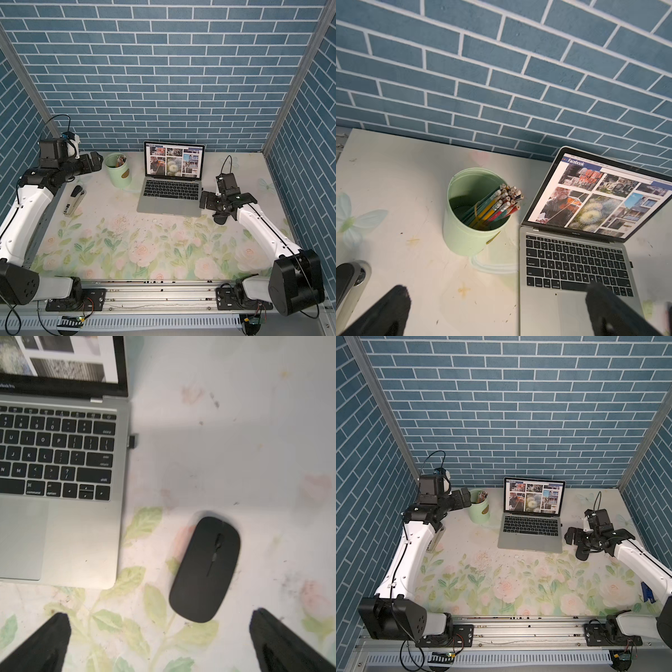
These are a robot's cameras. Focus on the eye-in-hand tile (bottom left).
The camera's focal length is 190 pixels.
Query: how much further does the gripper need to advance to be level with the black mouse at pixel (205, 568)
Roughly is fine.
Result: Around 10cm.
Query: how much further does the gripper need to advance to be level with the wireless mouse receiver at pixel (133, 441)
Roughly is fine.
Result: Around 19cm.
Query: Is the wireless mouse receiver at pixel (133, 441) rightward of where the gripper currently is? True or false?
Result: False.
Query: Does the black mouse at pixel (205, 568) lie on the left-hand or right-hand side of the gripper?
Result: Right.
